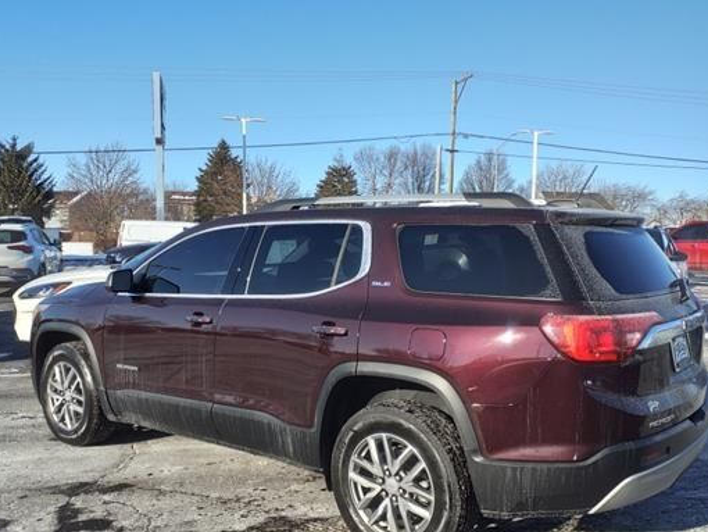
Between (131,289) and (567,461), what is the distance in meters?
3.09

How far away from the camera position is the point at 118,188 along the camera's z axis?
63415 mm

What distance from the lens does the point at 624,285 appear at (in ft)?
11.8

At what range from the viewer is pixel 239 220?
480cm

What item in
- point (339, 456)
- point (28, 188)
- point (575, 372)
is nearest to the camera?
point (575, 372)

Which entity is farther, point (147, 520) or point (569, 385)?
point (147, 520)

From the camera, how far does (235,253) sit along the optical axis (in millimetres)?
4664

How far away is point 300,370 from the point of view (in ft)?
13.2

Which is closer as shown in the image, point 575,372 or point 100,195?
point 575,372

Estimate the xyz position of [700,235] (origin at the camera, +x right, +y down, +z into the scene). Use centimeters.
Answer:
(1157, -102, 2554)

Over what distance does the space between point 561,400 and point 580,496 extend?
1.48 ft

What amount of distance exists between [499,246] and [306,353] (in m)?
1.15

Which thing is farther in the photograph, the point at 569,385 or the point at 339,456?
the point at 339,456

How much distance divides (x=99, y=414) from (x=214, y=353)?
4.91ft

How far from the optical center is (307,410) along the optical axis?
3.98m

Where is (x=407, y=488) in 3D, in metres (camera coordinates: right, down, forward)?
(0.26, 1.06, 3.62)

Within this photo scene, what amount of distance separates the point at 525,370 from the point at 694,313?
136cm

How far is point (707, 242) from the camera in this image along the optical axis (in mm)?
25190

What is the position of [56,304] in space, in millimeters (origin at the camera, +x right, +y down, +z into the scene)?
(-2230, 292, 5685)

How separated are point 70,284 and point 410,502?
19.0 feet

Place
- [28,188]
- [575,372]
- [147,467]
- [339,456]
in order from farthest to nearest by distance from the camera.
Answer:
[28,188], [147,467], [339,456], [575,372]

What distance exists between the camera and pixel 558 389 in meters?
3.25

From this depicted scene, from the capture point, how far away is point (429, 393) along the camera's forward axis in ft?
12.0
